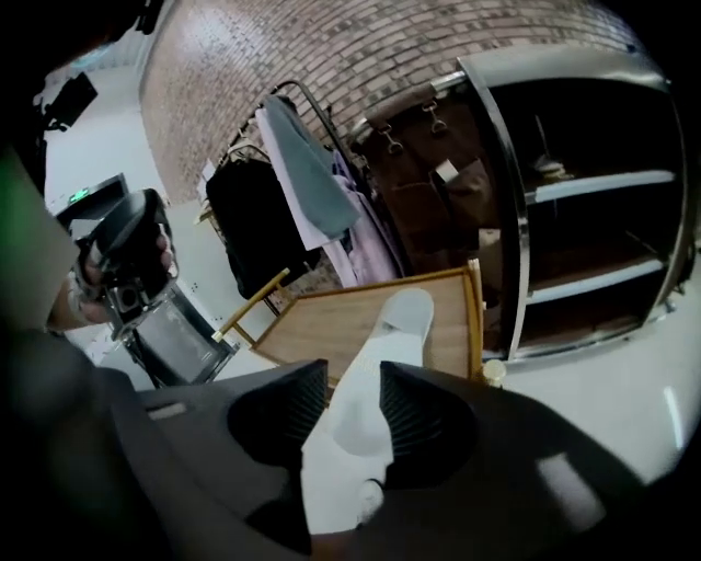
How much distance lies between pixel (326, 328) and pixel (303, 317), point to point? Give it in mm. 139 millimeters
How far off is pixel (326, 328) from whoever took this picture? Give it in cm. 43 centimeters
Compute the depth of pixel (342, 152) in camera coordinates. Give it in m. 0.50 meters
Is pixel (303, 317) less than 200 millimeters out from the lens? no
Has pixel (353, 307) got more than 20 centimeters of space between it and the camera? yes
